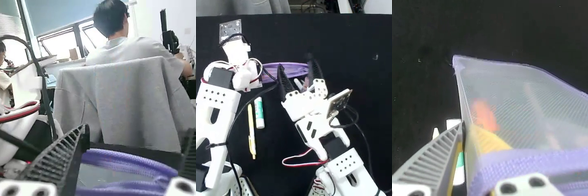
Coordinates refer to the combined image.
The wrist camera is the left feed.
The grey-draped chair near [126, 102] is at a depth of 0.585 m.
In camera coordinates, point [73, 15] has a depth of 2.359 m.
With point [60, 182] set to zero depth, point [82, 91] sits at 0.583 m.
